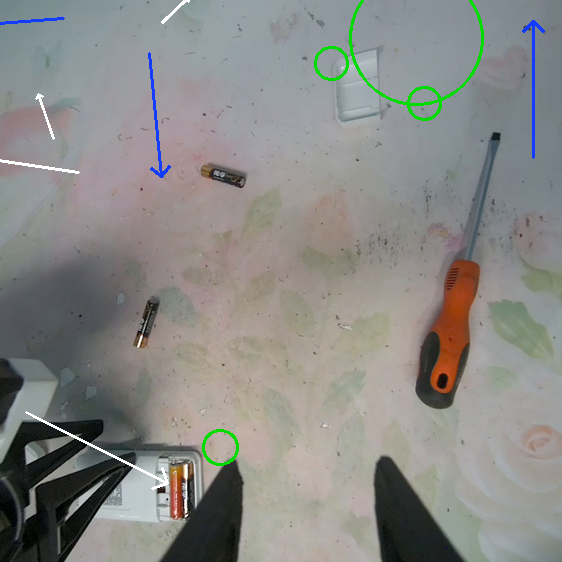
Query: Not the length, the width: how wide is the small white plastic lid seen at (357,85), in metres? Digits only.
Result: 0.037
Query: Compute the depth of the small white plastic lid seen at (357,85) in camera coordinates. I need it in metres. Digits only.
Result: 0.273
